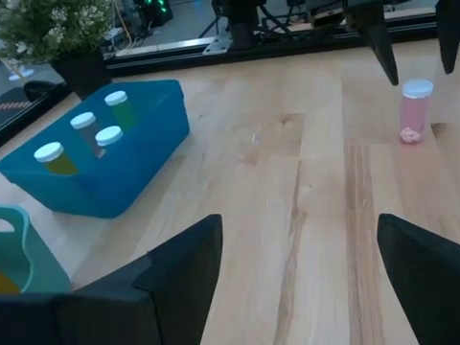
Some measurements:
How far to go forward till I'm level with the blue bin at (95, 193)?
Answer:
16.6 cm along the approach axis.
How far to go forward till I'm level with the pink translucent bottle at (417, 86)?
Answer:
20.2 cm along the approach axis.
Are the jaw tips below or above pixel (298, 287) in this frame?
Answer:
The jaw tips appear above pixel (298, 287) in the frame.
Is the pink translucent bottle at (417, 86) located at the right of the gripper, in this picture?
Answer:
Yep
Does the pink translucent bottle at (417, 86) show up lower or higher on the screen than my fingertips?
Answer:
The pink translucent bottle at (417, 86) is higher in the photo.
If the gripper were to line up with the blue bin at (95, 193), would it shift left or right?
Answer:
The answer is left.
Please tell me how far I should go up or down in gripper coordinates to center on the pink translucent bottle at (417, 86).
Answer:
Go 3.5 cm up.
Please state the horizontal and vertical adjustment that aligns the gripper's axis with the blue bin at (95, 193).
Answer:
It's 17.6 cm left and 5.8 cm down in the gripper's frame.
